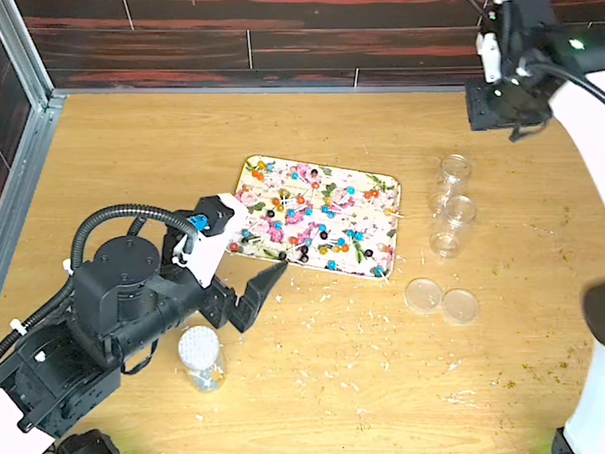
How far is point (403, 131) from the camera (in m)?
1.16
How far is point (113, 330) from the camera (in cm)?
50.7
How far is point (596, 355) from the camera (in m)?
0.59
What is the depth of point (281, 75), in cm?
122.6
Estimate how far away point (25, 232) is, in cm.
101.8
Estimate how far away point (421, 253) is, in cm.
97.9
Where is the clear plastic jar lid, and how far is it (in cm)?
(423, 294), 93.4 cm
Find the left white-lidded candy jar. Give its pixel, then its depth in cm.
(199, 348), 76.3 cm
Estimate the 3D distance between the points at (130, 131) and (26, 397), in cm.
73.7
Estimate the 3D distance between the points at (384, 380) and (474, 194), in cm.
38.2
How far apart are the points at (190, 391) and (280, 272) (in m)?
0.34
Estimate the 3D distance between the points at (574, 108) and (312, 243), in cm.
54.0
